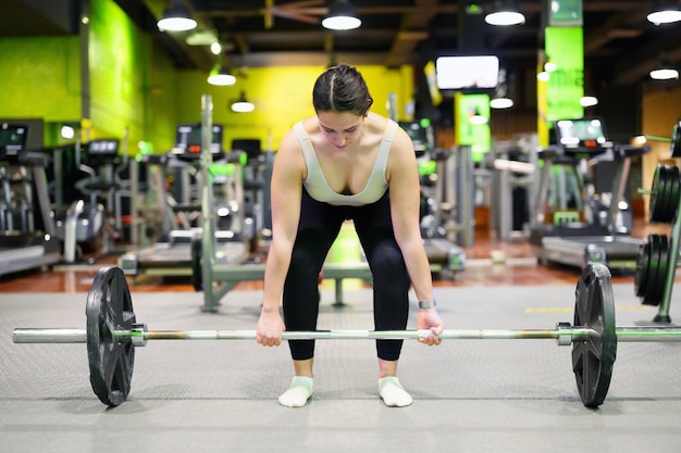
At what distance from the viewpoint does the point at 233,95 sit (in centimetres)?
1661

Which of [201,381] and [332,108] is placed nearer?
[332,108]

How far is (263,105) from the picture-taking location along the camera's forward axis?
16.5 metres

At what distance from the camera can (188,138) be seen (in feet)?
21.5

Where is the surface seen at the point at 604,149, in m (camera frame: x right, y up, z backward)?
(2.25, 0.66, -6.20)

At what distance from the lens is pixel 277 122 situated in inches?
651

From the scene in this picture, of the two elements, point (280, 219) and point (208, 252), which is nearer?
point (280, 219)

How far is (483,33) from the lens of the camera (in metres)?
11.7

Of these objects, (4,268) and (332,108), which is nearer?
(332,108)

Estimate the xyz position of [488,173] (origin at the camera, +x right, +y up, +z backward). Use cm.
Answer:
(215, 77, -1052)

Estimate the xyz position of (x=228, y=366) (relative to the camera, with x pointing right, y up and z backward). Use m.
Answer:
(-0.42, -0.52, -2.72)

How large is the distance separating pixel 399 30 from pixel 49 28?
7.09 metres

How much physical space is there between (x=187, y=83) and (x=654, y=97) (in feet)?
37.8

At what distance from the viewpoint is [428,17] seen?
13008mm

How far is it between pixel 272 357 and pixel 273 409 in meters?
0.74

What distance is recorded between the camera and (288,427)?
6.38ft

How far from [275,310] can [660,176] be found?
6.94 ft

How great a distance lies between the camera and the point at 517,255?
7613 millimetres

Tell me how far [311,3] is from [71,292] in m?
7.16

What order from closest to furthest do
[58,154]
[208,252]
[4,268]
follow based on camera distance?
[208,252]
[4,268]
[58,154]

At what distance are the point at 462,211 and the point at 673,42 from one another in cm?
714

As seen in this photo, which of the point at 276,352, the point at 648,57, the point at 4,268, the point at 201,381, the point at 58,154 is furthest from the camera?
the point at 648,57

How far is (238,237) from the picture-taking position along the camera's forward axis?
702 centimetres
